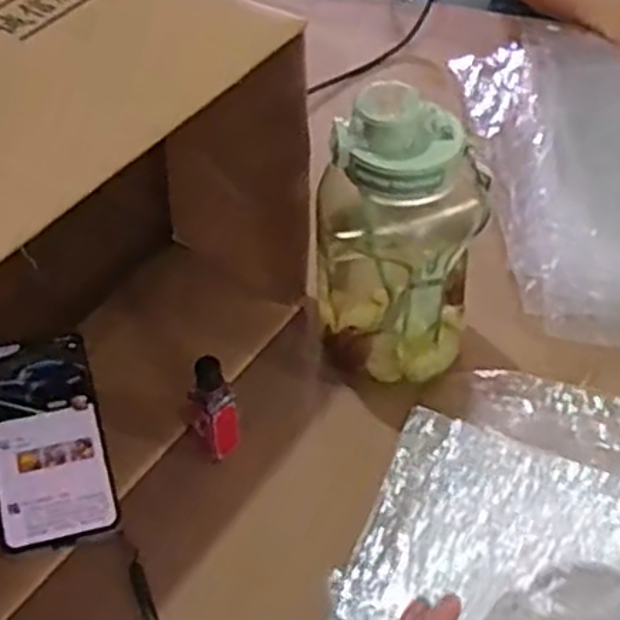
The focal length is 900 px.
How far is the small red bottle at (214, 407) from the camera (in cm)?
59.8
